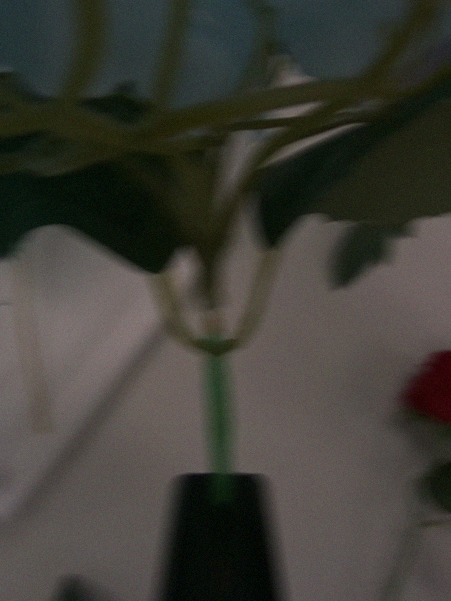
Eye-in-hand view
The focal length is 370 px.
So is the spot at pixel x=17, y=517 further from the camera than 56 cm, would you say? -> no
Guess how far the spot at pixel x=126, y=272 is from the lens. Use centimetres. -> 33
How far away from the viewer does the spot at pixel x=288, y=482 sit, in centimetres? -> 32
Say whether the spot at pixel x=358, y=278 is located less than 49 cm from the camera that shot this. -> yes
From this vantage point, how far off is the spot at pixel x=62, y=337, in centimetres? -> 31
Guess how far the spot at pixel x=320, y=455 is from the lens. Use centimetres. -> 33
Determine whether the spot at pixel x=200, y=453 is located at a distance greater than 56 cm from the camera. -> no
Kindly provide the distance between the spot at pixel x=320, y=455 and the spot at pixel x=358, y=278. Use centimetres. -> 18
